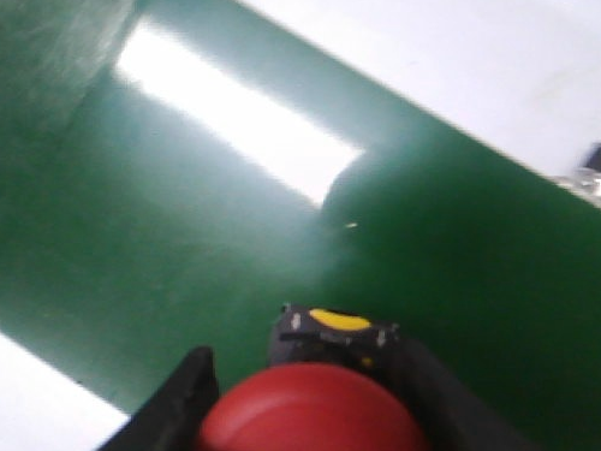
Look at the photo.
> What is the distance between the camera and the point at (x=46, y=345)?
Maybe 22.0 centimeters.
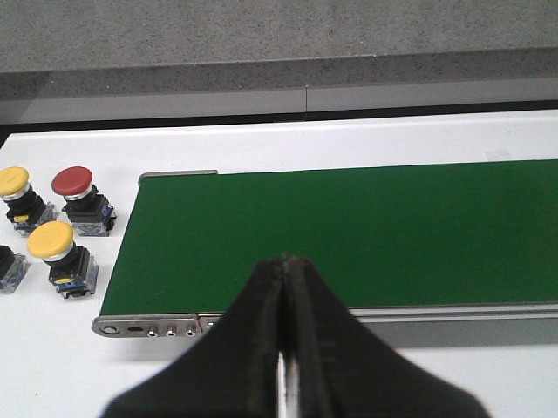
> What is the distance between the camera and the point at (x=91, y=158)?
Maybe 55.3 centimeters.
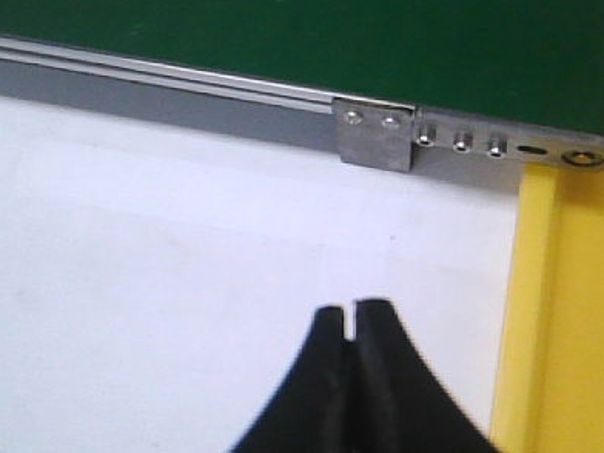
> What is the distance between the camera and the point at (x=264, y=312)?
Maybe 34.9 centimeters.
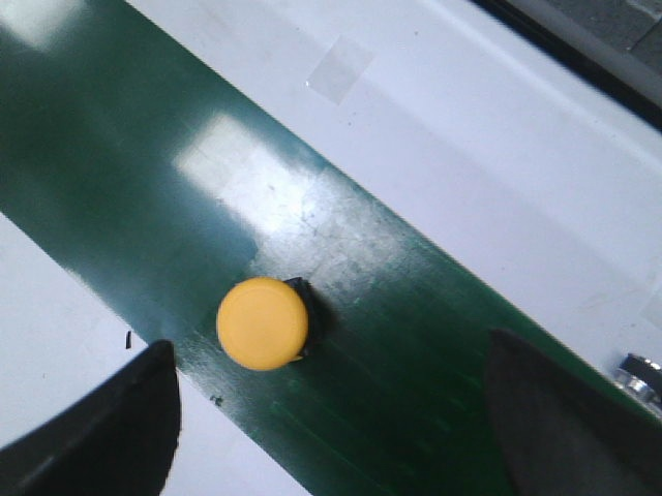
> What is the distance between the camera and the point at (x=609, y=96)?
Maybe 33.7 centimeters.
